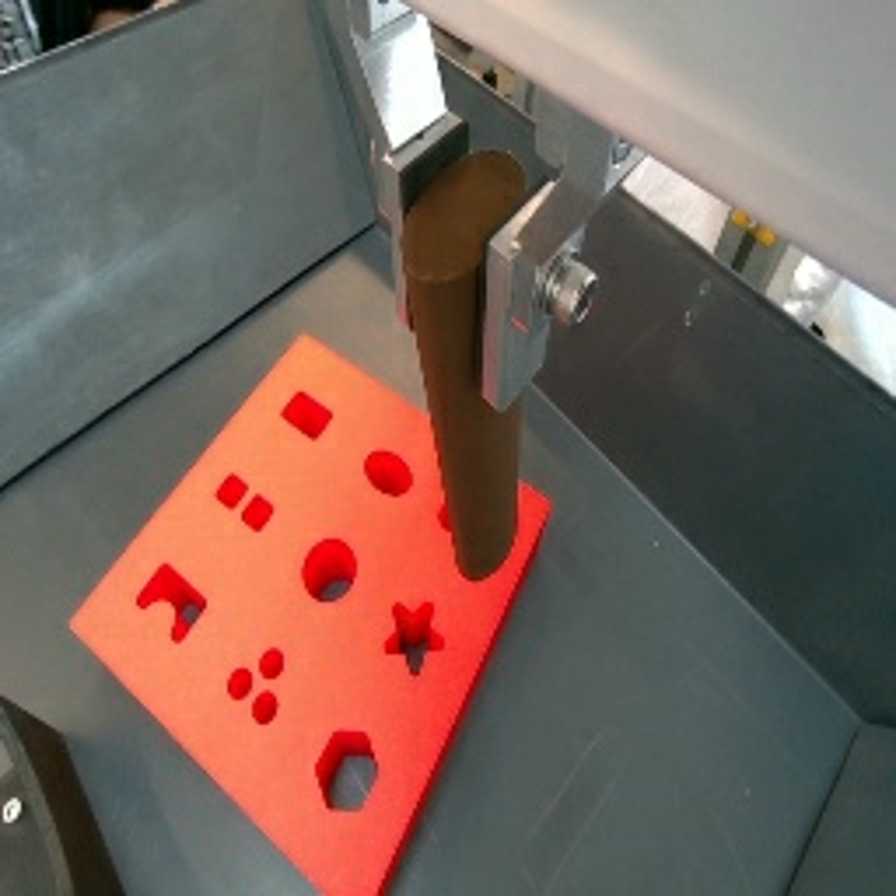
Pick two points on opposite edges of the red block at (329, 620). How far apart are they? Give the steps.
Real size ≈ 22.6 cm
Endpoints: (166, 504), (459, 714)
Size in pixels = √((459 − 166)² + (714 − 504)²) = 360 px
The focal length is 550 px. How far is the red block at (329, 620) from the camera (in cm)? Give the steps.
Distance = focal length × real size ÷ size in pixels = 550 × 22.6 ÷ 360 = 34.5 cm
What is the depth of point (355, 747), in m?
0.34
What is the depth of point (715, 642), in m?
0.40
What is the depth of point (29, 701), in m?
0.36
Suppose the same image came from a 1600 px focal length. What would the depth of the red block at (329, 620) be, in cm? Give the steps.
Distance = focal length × real size ÷ size in pixels = 1600 × 22.6 ÷ 360 = 100.4 cm
